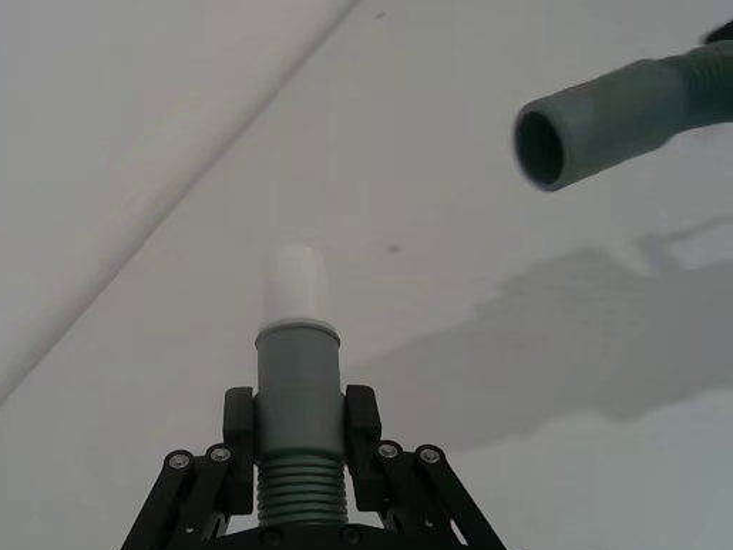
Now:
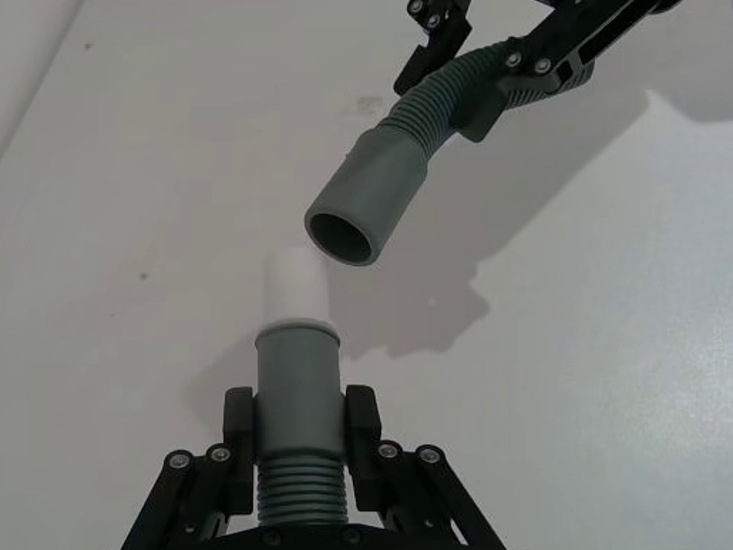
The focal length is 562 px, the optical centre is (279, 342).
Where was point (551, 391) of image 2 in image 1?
out of view
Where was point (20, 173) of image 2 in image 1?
[316, 110]
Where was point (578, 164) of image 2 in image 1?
out of view
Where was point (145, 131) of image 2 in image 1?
[464, 99]
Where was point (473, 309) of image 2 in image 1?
out of view
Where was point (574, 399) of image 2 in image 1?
out of view
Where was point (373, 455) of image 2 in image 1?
on the gripper
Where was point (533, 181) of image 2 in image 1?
out of view
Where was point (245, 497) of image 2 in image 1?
on the gripper
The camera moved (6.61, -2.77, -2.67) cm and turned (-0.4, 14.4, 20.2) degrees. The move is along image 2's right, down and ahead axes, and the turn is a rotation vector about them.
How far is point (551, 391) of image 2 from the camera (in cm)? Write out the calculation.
Same point in image 1: out of view, so can't triangulate
Depth by eye ≈ 25.5 cm
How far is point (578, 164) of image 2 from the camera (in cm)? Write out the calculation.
Same point in image 1: out of view, so can't triangulate
Depth by eye ≈ 30.1 cm
